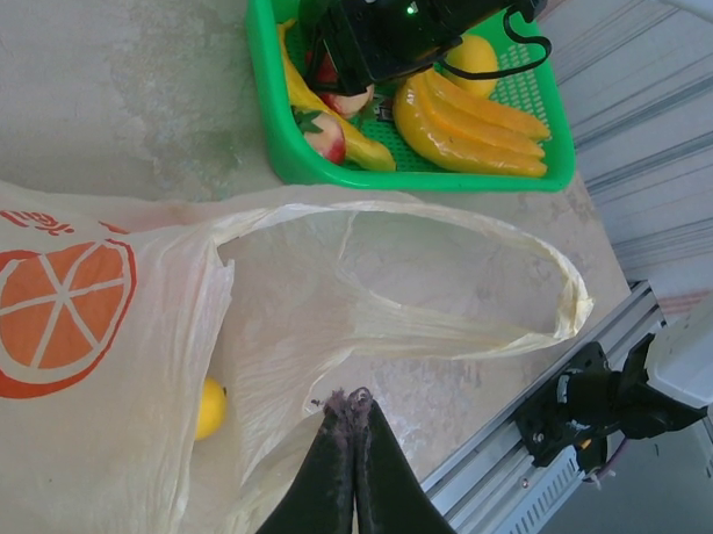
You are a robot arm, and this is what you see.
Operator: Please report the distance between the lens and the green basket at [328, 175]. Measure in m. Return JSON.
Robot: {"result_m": 0.331}
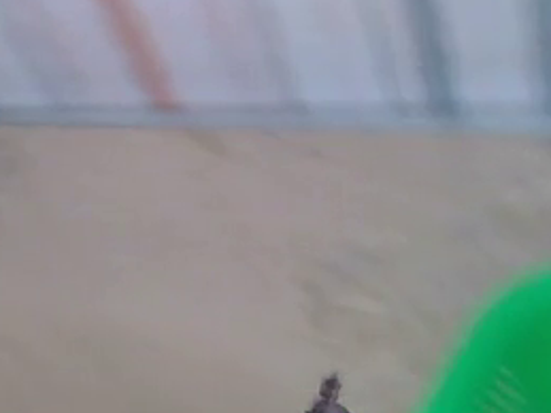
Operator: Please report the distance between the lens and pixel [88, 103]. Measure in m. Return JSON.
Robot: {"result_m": 0.850}
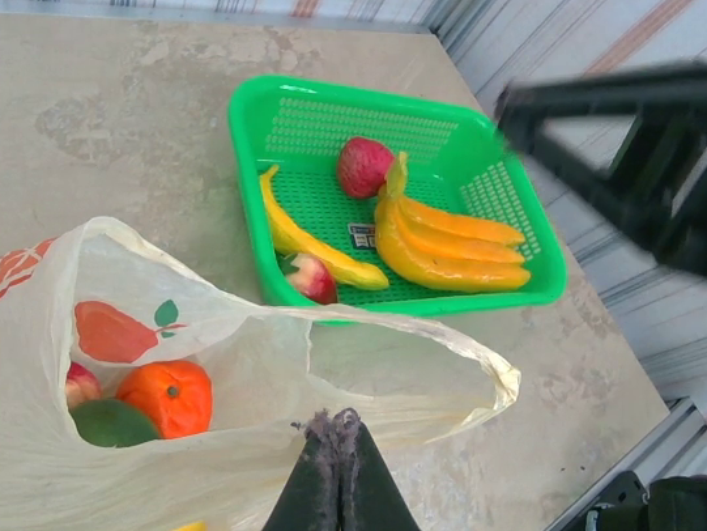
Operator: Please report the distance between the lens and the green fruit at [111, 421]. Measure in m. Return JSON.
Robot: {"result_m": 0.309}
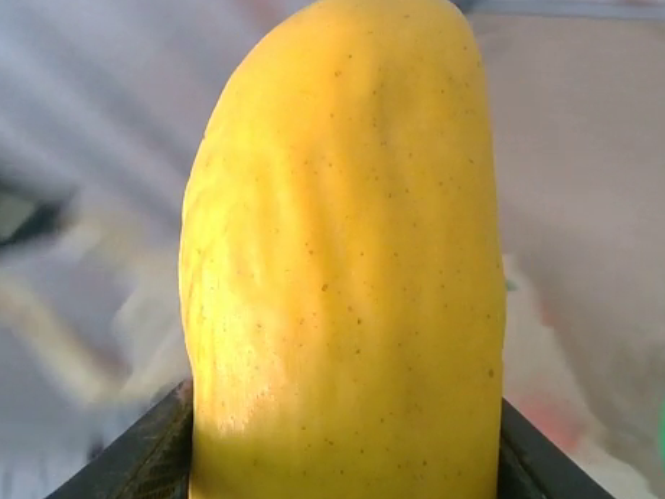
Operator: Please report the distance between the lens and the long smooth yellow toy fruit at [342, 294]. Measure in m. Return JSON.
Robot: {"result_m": 0.076}
